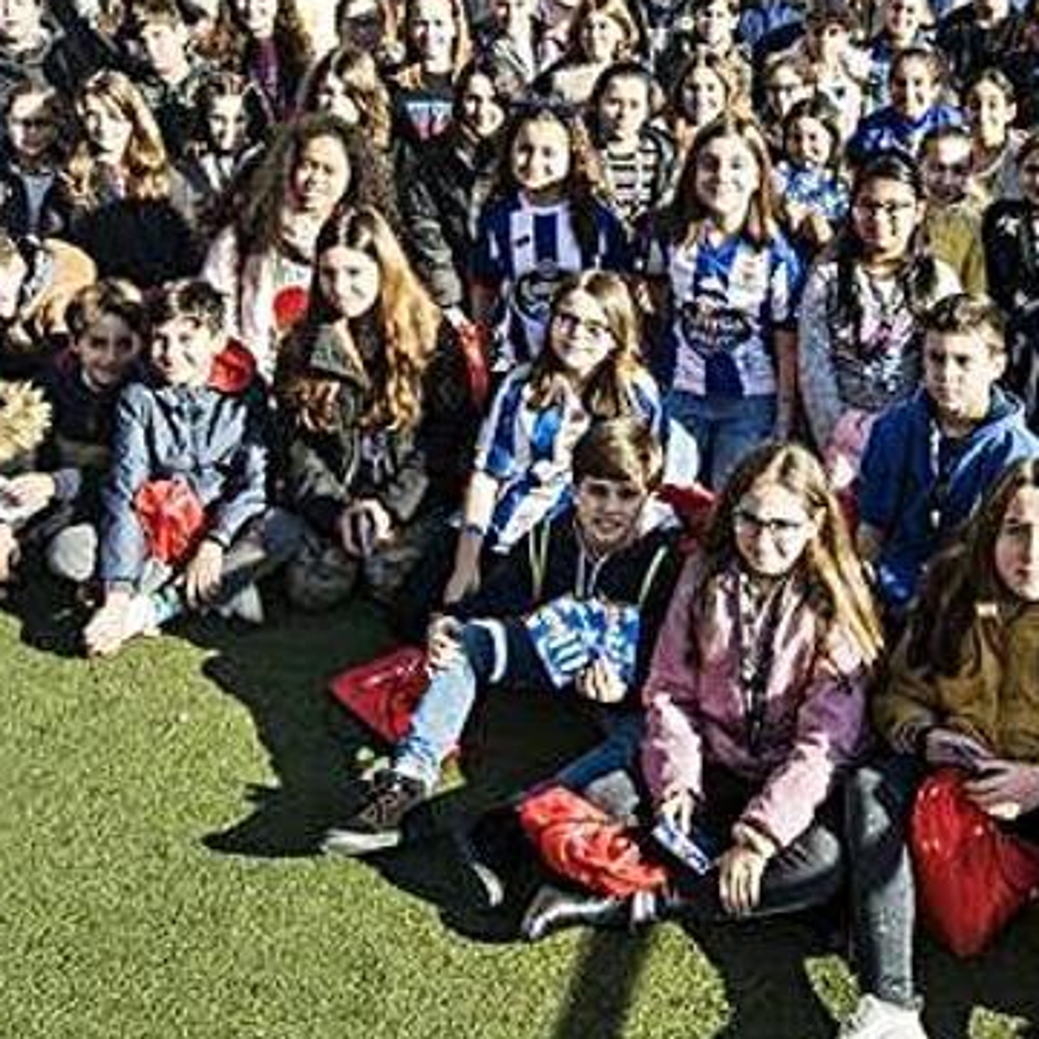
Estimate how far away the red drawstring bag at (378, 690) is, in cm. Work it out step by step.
Opposite edges: (423, 649), (355, 721)
True span ≈ 26.7 cm
Apparent span = sqrt((423 - 355)^2 + (721 - 649)^2) = 99 px
Focal length ≈ 1630 px
Depth = focal length * true span / apparent span = 1630 * 26.7 / 99 = 439.6 cm
